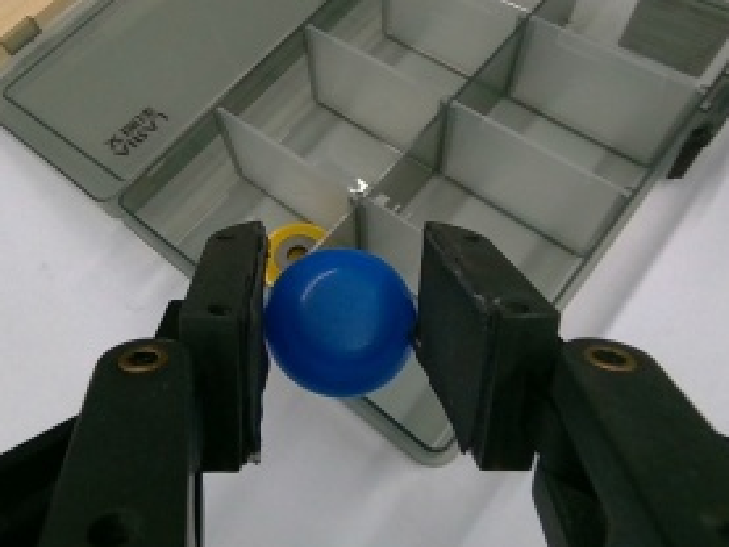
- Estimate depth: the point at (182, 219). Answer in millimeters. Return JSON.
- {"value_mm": 225}
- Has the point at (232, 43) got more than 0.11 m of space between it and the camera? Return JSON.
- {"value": true}
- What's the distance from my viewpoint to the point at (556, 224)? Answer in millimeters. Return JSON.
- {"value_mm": 210}
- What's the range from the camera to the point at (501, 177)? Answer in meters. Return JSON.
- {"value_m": 0.210}
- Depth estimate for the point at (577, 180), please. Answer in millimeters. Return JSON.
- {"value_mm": 186}
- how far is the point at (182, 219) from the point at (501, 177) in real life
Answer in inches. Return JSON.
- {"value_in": 4.9}
